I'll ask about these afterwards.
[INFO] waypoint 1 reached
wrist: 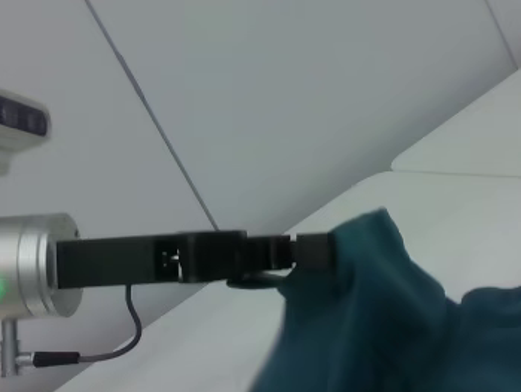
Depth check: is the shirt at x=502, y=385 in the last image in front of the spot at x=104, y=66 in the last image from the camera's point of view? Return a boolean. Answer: True
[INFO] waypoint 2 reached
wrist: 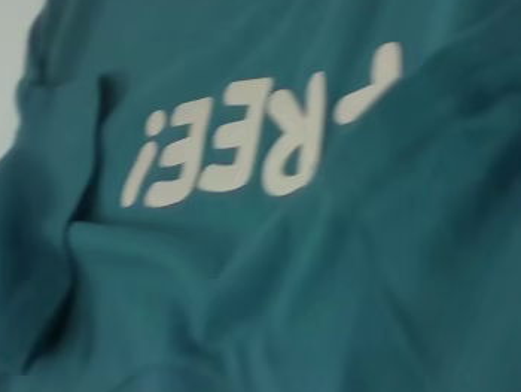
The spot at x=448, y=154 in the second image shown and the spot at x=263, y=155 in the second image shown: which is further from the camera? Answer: spot at x=263, y=155 in the second image shown
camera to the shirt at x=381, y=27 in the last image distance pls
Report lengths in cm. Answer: 34.9
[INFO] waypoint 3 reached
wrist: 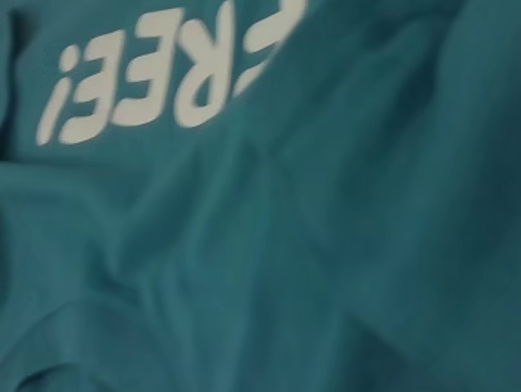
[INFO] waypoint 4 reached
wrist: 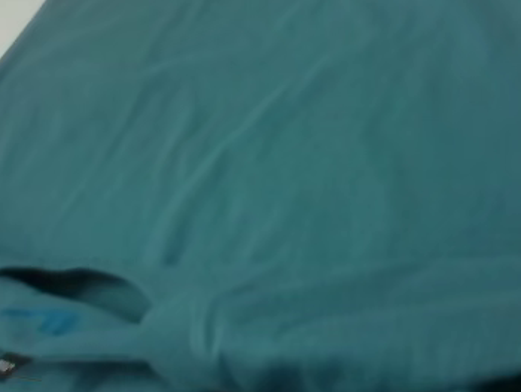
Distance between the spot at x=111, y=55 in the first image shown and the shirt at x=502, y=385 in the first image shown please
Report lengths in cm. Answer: 51.6
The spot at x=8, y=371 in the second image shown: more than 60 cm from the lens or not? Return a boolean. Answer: False
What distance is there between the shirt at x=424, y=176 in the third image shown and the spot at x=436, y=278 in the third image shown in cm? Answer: 2.9
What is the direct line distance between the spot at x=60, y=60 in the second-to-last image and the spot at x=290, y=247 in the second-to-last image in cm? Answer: 21.2
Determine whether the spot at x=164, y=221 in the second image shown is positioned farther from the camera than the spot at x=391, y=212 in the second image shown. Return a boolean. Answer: True
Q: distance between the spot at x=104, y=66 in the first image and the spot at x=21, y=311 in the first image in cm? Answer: 41.2
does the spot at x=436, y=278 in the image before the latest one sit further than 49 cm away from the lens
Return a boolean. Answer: False
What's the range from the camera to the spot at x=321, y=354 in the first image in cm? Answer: 50.1
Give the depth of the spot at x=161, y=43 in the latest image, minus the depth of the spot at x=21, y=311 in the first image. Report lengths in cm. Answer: 7.2
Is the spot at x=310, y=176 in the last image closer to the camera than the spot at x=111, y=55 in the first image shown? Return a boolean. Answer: True
